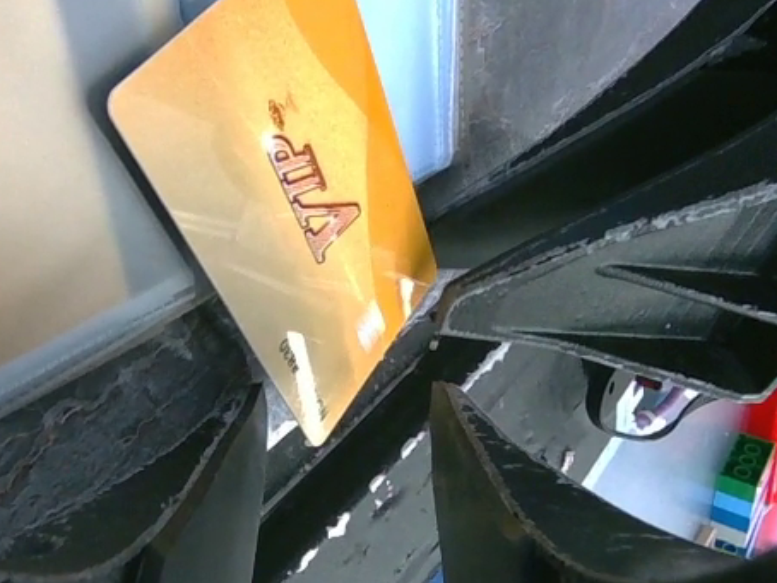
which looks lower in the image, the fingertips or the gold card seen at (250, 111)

the fingertips

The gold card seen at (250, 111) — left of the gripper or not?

yep

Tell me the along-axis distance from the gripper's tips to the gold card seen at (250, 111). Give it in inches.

0.7

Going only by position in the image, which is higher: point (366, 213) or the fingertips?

point (366, 213)

